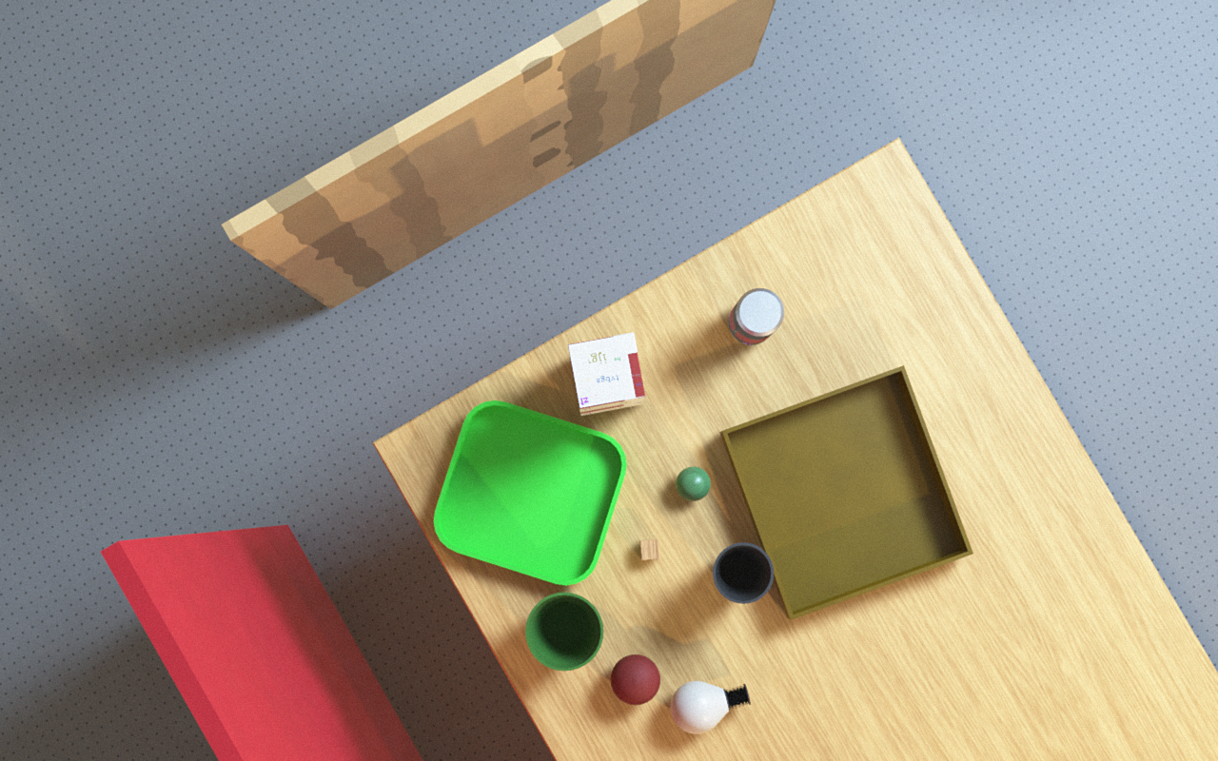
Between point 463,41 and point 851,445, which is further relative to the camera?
point 463,41

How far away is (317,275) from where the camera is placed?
2.648 m

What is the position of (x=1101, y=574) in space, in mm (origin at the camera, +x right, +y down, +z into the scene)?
(564, 222, 2302)

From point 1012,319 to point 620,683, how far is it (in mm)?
1033

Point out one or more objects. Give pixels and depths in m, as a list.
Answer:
- box (607, 374): 2.121 m

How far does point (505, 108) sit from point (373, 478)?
32.58 inches

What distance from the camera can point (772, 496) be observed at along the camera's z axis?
2302 mm

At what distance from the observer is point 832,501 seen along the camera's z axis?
90.64 inches

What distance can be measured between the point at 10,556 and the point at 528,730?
0.802 m

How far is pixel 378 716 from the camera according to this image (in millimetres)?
2775

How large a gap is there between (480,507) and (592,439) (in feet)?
0.492

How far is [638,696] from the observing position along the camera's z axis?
88.24 inches

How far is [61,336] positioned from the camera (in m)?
2.970

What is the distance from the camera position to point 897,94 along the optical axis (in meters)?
2.996

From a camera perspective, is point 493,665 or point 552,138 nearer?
point 552,138

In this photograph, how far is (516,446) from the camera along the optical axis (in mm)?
2304

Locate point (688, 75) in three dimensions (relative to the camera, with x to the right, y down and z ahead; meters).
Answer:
(0.109, -0.420, 2.769)

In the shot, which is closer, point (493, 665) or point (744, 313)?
point (744, 313)
